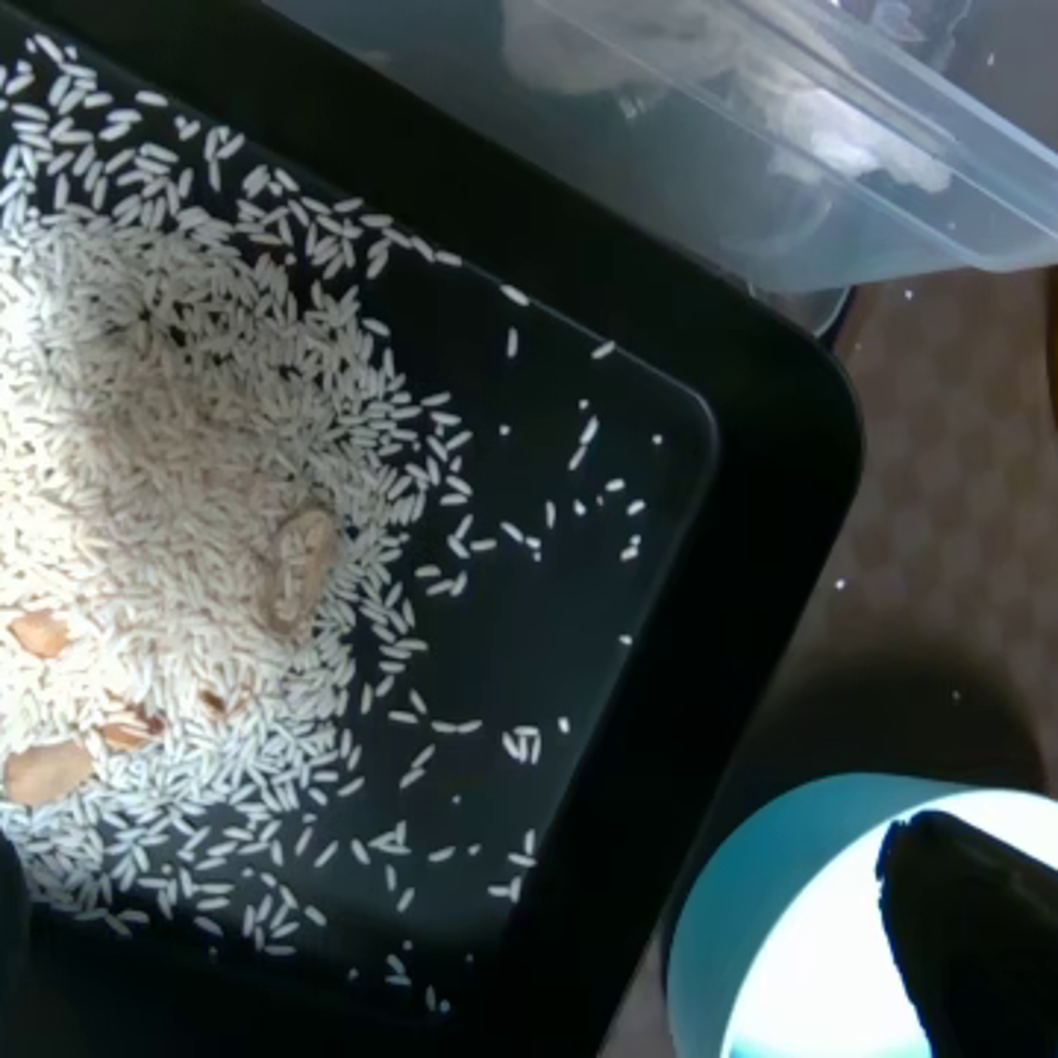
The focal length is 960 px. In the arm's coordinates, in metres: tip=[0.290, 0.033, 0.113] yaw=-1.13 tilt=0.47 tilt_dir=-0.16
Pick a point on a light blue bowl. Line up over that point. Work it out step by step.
Light blue bowl: at (753, 956)
Going straight down, the gripper lands at: (288, 645)
Offset right in the image ≈ 0.099 m
Offset up in the image ≈ -0.069 m
Image right, in the arm's axes = (cos(yaw), sin(yaw)) = (cos(-1.13), sin(-1.13)) = (0.427, -0.904)
Image up, in the arm's axes = (-sin(yaw), cos(yaw)) = (0.904, 0.427)
Move = offset right × image right + offset up × image up = 0.099 × (0.427, -0.904) + (-0.069) × (0.904, 0.427) = (-0.020, -0.119) m
Goal = tip + move = (0.290, 0.033) + (-0.020, -0.119) = (0.270, -0.086) m
Distance to move = √((-0.020)² + (-0.119)²) = 0.121 m
Lined up to begin with (within 0.02 m)? 0.121 ≥ 0.02, so no
